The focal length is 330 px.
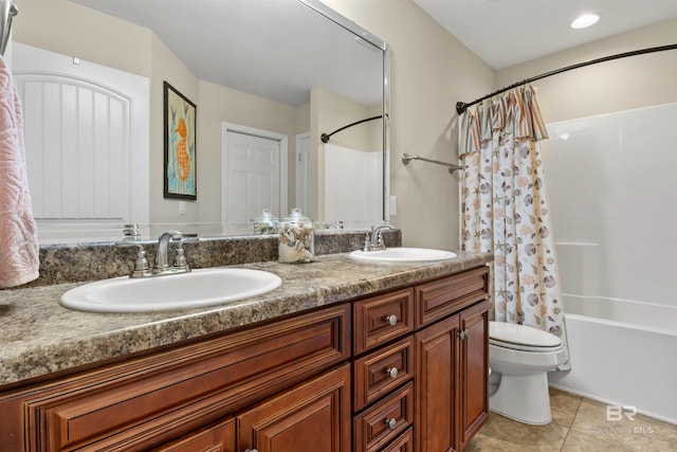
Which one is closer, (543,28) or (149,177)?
(149,177)

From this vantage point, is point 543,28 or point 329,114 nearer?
point 329,114

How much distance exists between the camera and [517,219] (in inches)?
84.1

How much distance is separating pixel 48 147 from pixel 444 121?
215 centimetres

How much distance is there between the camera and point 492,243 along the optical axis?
2.29 m

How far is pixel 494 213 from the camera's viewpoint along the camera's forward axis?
88.7 inches

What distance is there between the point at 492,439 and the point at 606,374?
88 cm

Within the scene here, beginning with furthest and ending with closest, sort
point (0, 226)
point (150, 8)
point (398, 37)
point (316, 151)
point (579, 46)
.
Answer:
point (579, 46) → point (398, 37) → point (316, 151) → point (150, 8) → point (0, 226)

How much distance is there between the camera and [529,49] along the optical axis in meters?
2.53

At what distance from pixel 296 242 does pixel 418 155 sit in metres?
1.21

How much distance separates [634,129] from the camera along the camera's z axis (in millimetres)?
2312

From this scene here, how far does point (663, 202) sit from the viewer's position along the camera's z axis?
2.21 metres

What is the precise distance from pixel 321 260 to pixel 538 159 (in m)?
1.63

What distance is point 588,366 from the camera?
202cm

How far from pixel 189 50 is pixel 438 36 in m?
1.72

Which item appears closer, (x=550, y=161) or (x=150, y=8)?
(x=150, y=8)

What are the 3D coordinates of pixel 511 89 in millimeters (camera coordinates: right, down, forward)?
(1142, -901, 2197)

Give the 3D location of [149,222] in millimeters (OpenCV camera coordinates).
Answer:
(-584, -10, 1029)

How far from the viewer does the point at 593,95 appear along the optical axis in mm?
2459

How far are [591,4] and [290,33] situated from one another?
1.90 metres

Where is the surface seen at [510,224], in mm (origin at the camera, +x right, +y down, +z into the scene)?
(1131, -7, 2189)

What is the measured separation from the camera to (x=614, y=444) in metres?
1.60

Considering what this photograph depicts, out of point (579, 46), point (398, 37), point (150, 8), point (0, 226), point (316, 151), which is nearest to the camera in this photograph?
point (0, 226)
